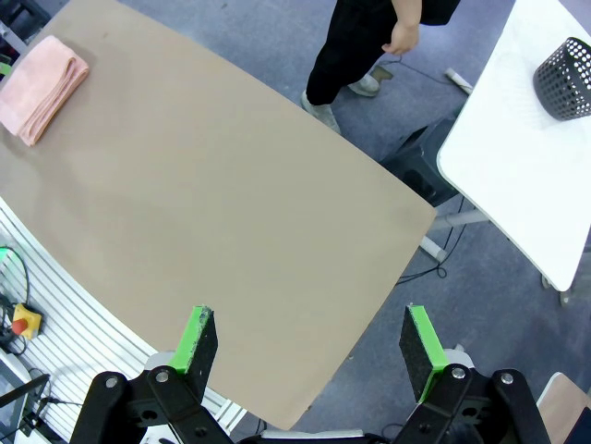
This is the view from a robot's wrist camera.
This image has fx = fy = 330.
Measured from the camera, the towel seen at (x=42, y=77) is 24 inches away.
Of the surface at (x=28, y=208) and the surface at (x=177, y=14), the lower depth value goes to the surface at (x=28, y=208).
Along the camera's viewing axis, the surface at (x=212, y=113) is 27 inches out.
The surface at (x=360, y=116) lies at roughly 67 inches from the camera.
